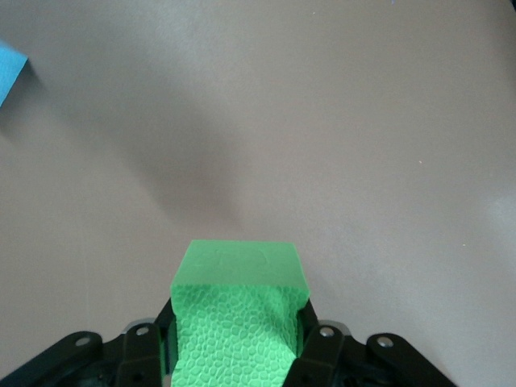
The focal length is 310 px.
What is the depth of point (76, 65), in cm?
27.8
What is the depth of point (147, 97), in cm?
28.4
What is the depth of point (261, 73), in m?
0.283
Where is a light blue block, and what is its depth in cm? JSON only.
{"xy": [13, 60], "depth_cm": 26.5}
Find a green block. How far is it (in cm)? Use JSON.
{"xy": [239, 292], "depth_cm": 12.7}
